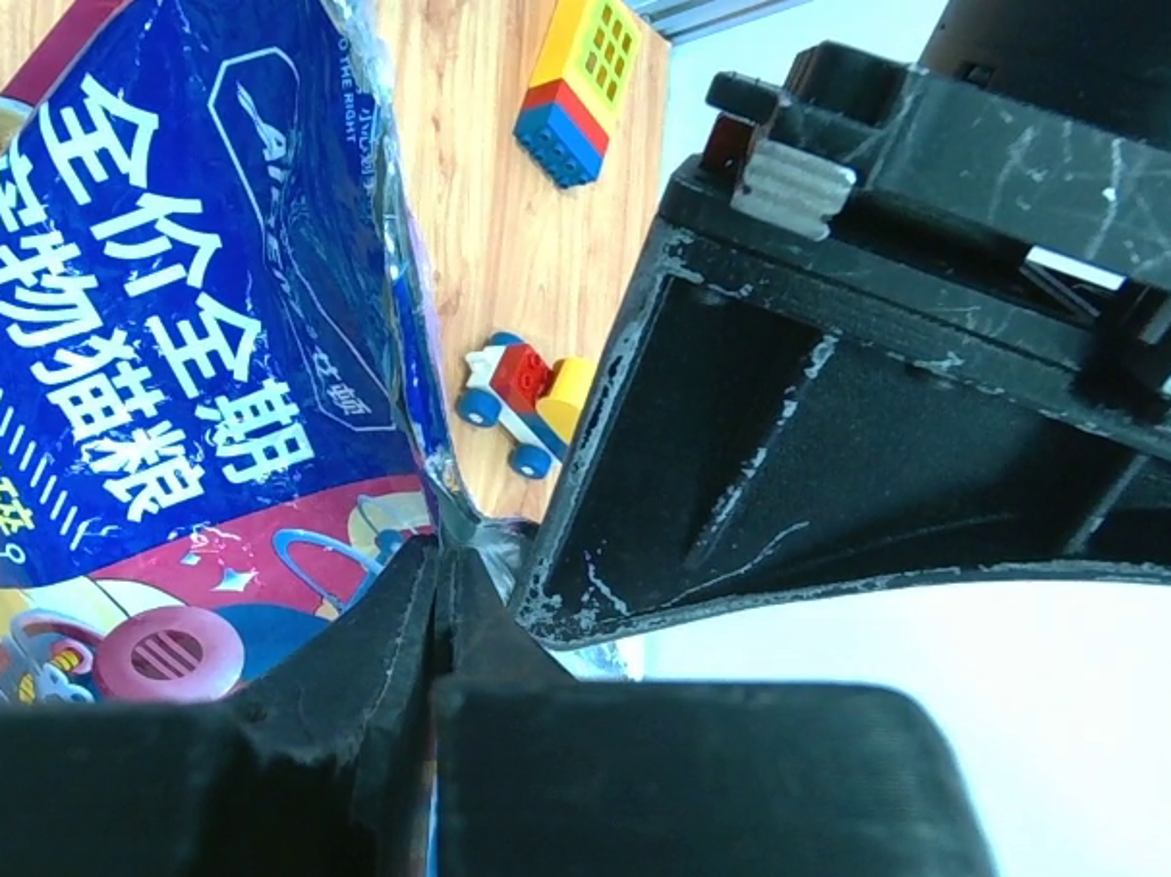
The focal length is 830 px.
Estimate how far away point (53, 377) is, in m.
0.166
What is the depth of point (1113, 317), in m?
0.088
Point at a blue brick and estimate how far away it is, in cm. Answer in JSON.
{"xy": [551, 140], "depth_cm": 56.7}
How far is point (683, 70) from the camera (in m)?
0.740
